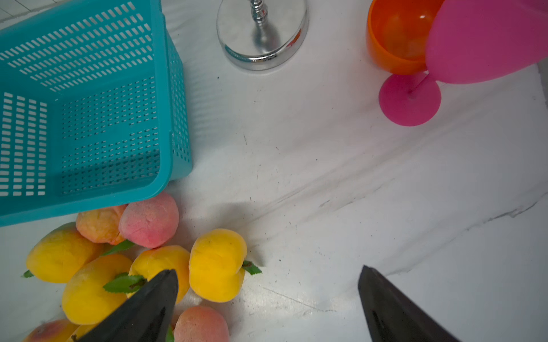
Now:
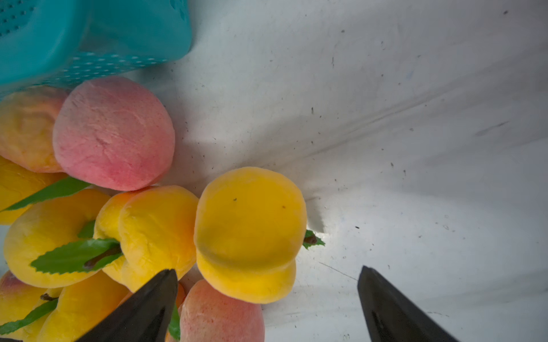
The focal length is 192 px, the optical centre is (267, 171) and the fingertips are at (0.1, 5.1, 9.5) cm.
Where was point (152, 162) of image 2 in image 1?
[167, 230]
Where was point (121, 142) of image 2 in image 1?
[156, 220]
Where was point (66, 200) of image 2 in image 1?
[107, 260]
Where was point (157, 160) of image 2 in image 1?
[170, 229]
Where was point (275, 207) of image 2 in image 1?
[228, 245]
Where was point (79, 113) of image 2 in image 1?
[139, 208]
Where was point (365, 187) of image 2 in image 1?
[280, 236]
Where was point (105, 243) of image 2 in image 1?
[137, 278]
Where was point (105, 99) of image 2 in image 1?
[151, 201]
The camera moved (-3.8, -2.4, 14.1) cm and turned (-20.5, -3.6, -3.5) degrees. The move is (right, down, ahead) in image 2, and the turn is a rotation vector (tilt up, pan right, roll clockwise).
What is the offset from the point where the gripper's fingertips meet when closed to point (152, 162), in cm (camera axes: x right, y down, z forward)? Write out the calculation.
Same point in image 1: (167, 230)
Lens distortion: small
Corrected for the turn = (167, 230) rotated by (20.5, 3.6, 3.5) degrees = (184, 153)
Shift in x = 184 − 152 = 32 px
Pixels from centre = 184 − 267 = -83 px
Depth = (focal length × move right − pixels from centre × move ahead) ÷ shift = (192 × (-3.8) − (-83) × 14.1) ÷ 32 = (-729.6 − (-1170.3)) ÷ 32 = 440.7 ÷ 32 = 13.8 cm
Right of the camera ≈ -8.3 cm
Down from the camera ≈ -0.5 cm
Offset = (right, down, depth) − fingertips = (-8.3, -0.5, 13.8) − (0.1, 5.1, 9.5) = (-8.4, -5.6, 4.3) cm
If I closed now, would that point be between the fingertips? no
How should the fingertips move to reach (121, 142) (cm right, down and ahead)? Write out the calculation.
Same point in image 1: (156, 220)
Lens distortion: small
Corrected for the turn = (156, 220) rotated by (20.5, 3.6, 3.5) degrees = (173, 144)
Shift in x = 173 − 121 = 52 px
Pixels from centre = 173 − 267 = -94 px
Depth = (focal length × move right − pixels from centre × move ahead) ÷ shift = (192 × (-3.8) − (-94) × 14.1) ÷ 52 = (-729.6 − (-1325.4)) ÷ 52 = 595.8 ÷ 52 = 11.5 cm
Right of the camera = (x − centre x) × depth ÷ focal length = (121 − 267) × 11.5 ÷ 192 = -8.7 cm
Down from the camera = (y − centre y) × depth ÷ focal length = (142 − 171) × 11.5 ÷ 192 = -1.7 cm
Offset = (right, down, depth) − fingertips = (-8.7, -1.7, 11.5) − (0.1, 5.1, 9.5) = (-8.8, -6.8, 2.0) cm
If I closed now, would that point be between the fingertips? no
